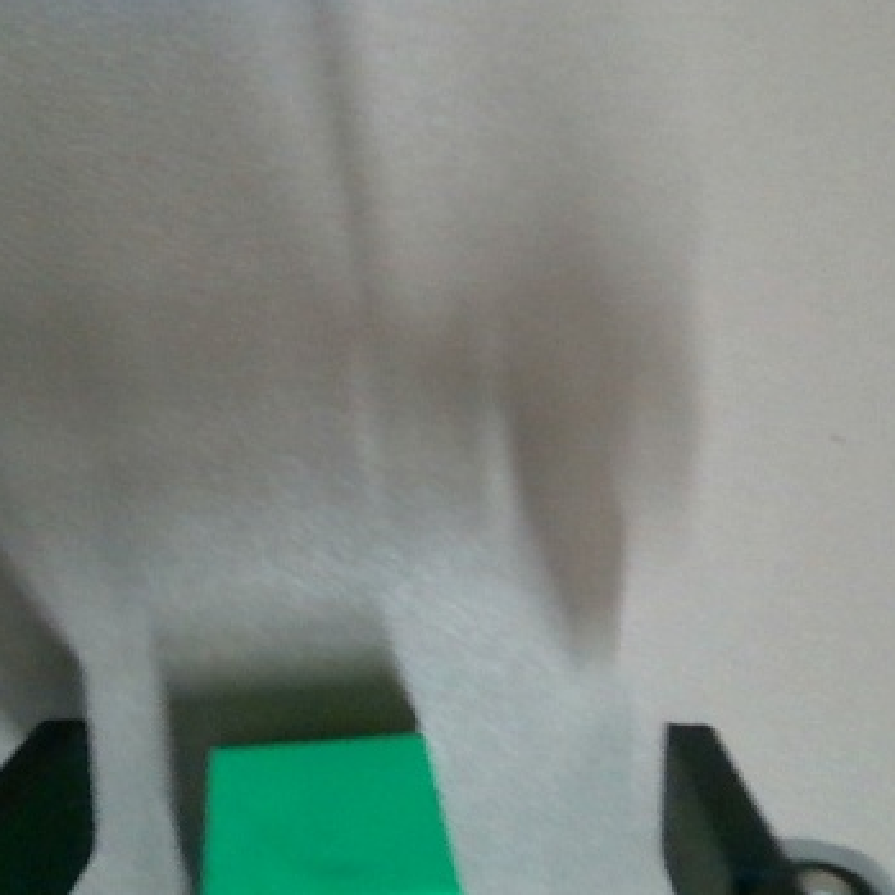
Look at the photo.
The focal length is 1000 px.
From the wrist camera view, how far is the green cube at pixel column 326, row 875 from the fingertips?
31 mm
